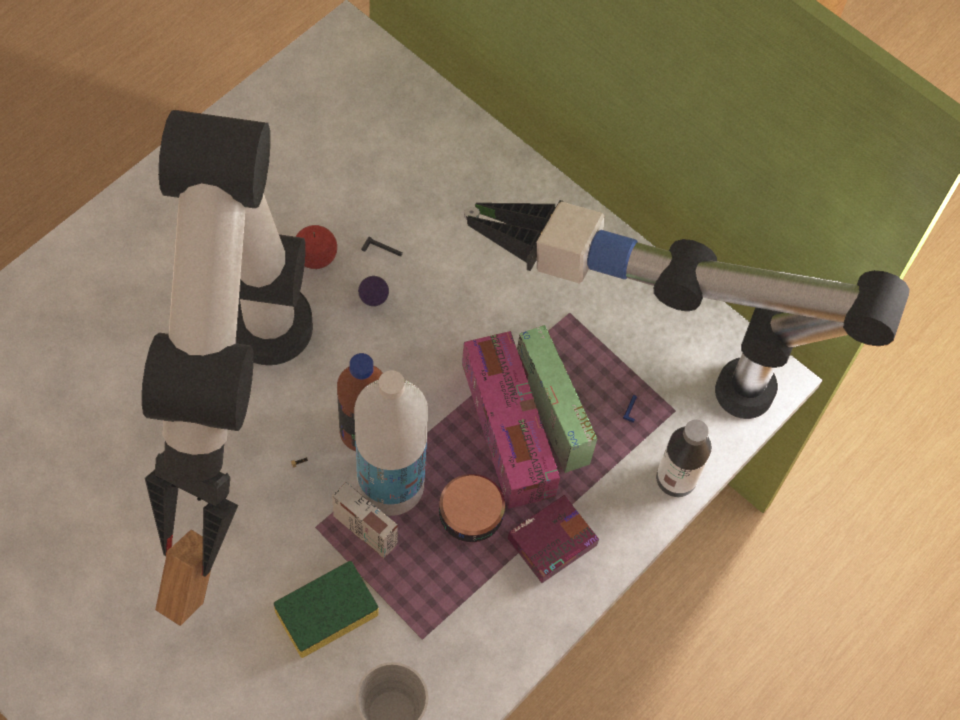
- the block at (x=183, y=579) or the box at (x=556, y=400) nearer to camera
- The block.
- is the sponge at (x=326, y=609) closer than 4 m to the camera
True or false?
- True.
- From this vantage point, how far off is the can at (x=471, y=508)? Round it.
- 2.1 m.
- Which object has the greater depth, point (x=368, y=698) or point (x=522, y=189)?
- Point (x=522, y=189).
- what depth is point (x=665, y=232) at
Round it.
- 2.4 m.
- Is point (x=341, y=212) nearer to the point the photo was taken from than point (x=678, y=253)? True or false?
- False.
